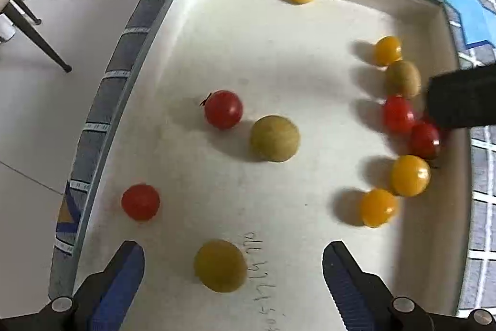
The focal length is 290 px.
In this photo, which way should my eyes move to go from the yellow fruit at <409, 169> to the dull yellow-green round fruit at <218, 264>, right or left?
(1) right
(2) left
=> 2
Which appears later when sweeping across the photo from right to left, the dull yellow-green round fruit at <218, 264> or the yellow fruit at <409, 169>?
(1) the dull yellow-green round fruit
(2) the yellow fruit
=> 1
